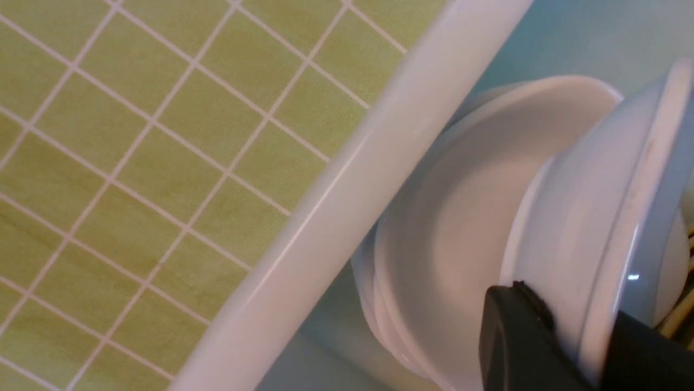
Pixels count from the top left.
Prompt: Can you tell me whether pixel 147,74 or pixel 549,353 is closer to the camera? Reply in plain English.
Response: Between pixel 147,74 and pixel 549,353, the lens is nearest to pixel 549,353.

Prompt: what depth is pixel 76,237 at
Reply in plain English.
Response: From the lens, pixel 76,237 is about 26.9 cm away.

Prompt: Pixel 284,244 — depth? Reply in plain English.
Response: Pixel 284,244 lies at roughly 15.0 cm from the camera.

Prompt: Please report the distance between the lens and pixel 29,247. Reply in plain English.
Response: The distance between the camera and pixel 29,247 comes out to 26.7 cm.

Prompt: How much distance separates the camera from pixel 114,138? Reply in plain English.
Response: The distance between the camera and pixel 114,138 comes out to 26.6 cm.

